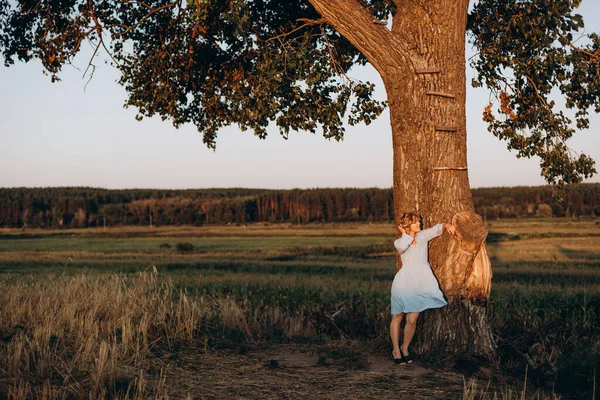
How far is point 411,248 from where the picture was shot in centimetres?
838

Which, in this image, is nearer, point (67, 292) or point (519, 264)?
point (67, 292)

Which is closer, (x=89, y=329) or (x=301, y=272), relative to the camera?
(x=89, y=329)

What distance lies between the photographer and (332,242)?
74.2 m

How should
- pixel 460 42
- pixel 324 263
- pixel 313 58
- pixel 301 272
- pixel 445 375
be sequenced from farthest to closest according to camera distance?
pixel 324 263 > pixel 301 272 > pixel 313 58 > pixel 460 42 > pixel 445 375

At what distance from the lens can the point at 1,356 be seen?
266 inches

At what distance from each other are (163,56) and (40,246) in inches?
2664

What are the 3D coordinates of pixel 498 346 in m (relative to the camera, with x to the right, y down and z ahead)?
(2.72, 2.00, 8.98)

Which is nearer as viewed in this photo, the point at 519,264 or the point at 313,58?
the point at 313,58

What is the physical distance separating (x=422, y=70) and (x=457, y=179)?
150 centimetres

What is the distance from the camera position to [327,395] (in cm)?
652

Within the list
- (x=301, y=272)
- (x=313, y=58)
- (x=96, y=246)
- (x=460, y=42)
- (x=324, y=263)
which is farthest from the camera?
(x=96, y=246)

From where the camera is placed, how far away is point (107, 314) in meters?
9.19

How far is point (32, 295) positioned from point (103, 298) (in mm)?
1374

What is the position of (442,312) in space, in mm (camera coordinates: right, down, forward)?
(1834, 1448, 8453)

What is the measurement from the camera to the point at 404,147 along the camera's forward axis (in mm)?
8727

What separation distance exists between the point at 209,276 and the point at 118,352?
24.0m

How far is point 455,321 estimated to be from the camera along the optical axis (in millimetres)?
8383

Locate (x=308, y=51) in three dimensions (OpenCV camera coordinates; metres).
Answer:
(0.13, -2.32, 10.24)

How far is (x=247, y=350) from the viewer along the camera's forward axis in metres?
8.65

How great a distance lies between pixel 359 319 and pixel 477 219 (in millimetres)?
2809

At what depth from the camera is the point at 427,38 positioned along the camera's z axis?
8703mm

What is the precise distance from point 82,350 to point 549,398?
511 cm
